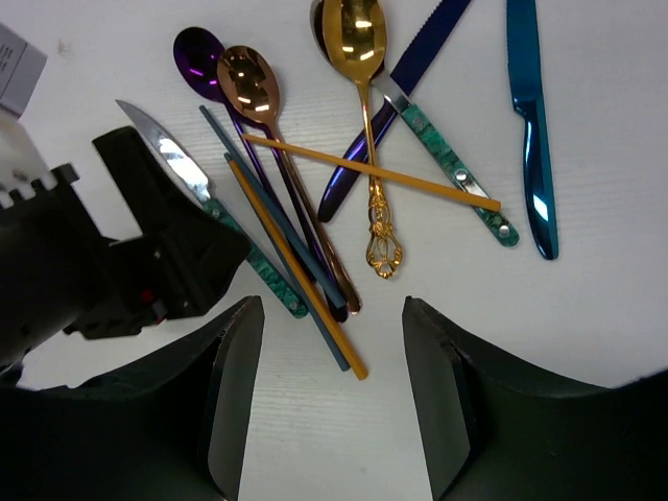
<question>Assuming the camera doesn't move, which way should the short teal-handled knife at column 195, row 180 be pushed sideways so it sits in the horizontal centre of the image?
A. right
B. left</question>
<answer>A.</answer>
<question>choose one, left or right: which side of the teal table knife at column 457, row 172 is the short teal-handled knife at column 195, row 180 on in the picture?
A. right
B. left</question>
<answer>B.</answer>
<question>is the purple-blue knife at column 434, row 31 right of my fingertips?
A. Yes
B. No</question>
<answer>A.</answer>
